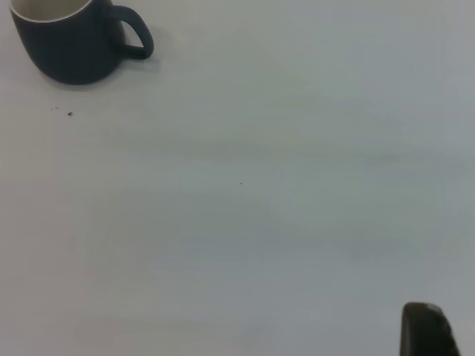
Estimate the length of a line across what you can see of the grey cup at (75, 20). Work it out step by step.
True span ~ 9.3 cm
Opposite edges: (24, 45), (112, 3)
Apparent span = sqrt((112 - 24)**2 + (45 - 3)**2) = 98 px
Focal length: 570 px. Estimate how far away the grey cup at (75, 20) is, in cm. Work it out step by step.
Depth = focal length * true span / apparent span = 570 * 9.3 / 98 = 54.1 cm
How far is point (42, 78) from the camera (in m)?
0.592
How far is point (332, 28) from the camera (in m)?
0.621
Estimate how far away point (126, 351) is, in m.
0.465
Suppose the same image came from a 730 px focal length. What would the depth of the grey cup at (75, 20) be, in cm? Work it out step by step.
Depth = focal length * true span / apparent span = 730 * 9.3 / 98 = 69.3 cm
